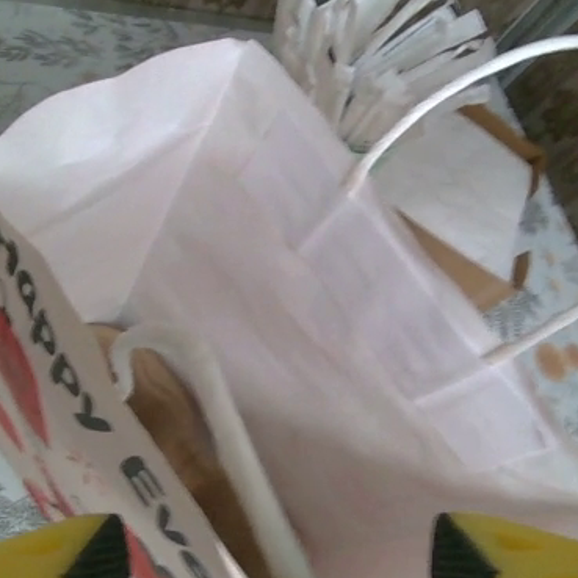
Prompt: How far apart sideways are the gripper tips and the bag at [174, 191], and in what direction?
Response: Looks like 4.5 cm left.

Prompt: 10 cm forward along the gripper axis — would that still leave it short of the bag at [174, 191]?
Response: yes

